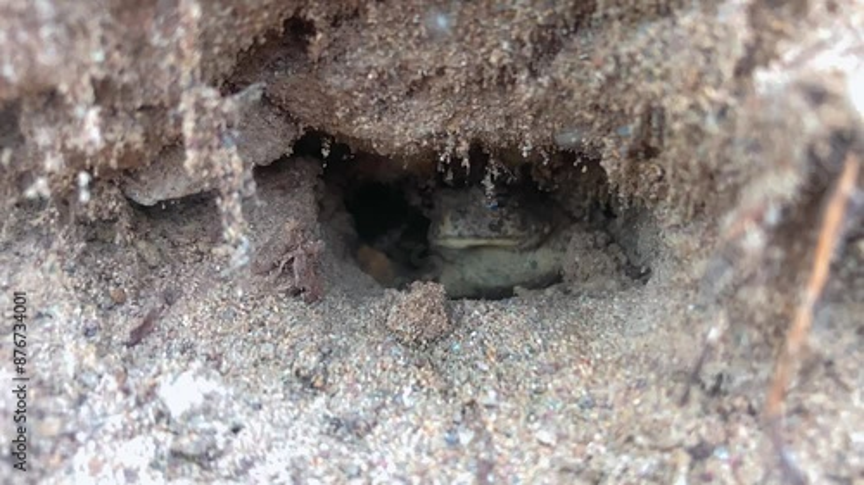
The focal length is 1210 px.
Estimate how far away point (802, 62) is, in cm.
20.5
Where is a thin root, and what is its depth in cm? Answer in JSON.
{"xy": [807, 313], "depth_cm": 20.5}
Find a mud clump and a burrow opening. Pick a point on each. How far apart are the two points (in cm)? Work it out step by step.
Mud clump: at (419, 314), depth: about 26.1 cm
Burrow opening: at (484, 220), depth: about 32.5 cm
Gap across the image: about 2.7 cm
Depth gap = 32.5 - 26.1 = 6.4 cm
Total distance = sqrt(gap across the image^2 + depth gap^2) = sqrt(2.7^2 + 6.4^2) = 6.9 cm
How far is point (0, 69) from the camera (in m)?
0.22
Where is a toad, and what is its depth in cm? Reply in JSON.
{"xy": [495, 242], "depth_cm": 32.7}
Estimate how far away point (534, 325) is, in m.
0.26
